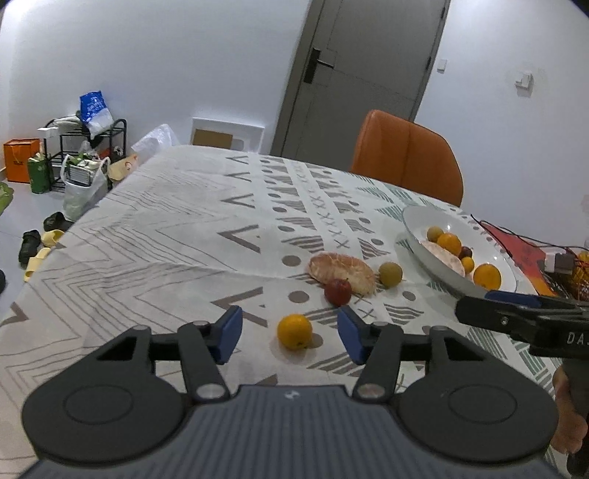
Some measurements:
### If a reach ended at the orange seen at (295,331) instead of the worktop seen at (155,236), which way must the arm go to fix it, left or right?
left

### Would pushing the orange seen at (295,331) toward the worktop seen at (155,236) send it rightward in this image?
no

